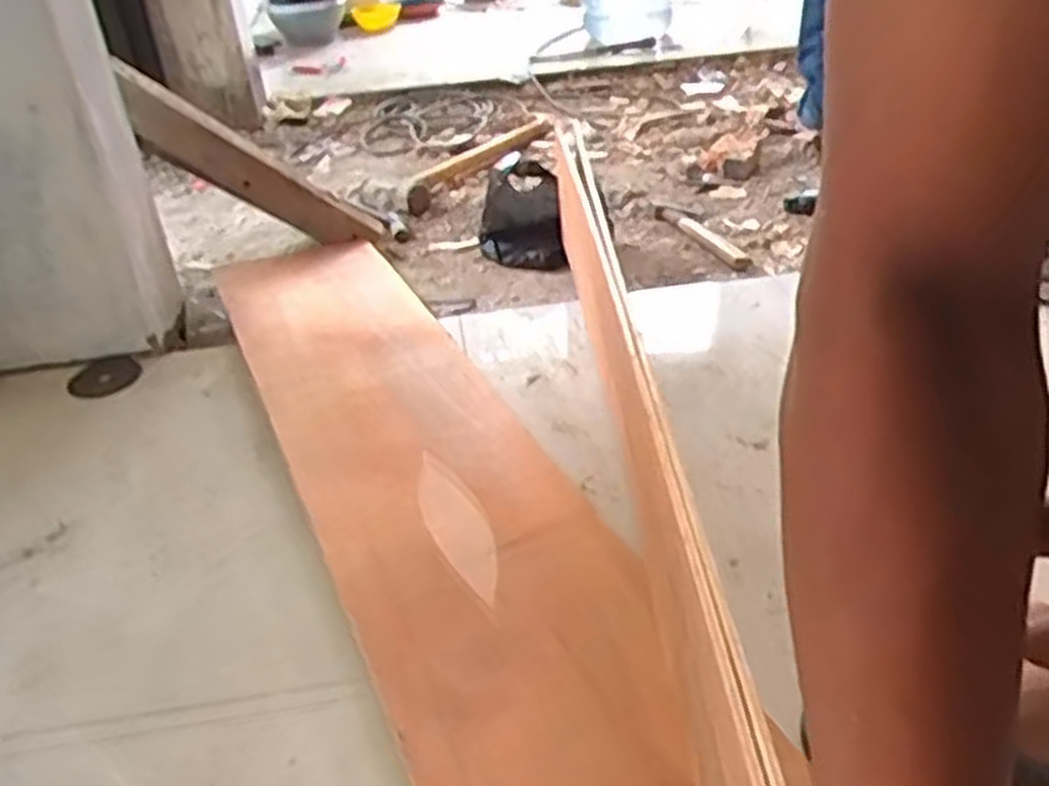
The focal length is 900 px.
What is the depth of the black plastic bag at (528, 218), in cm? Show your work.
Opposite edges: (517, 151), (517, 269)
True size ≈ 18.0 cm
Apparent size = 269 − 151 = 118 px
Distance = focal length × true size ÷ apparent size = 900 × 18.0 ÷ 118 = 137.3 cm
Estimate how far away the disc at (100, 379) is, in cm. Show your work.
Opposite edges: (67, 389), (141, 366)
True size ≈ 9.8 cm
Apparent size = √((141 − 67)² + (389 − 366)²) = 77 px
Distance = focal length × true size ÷ apparent size = 900 × 9.8 ÷ 77 = 114.5 cm
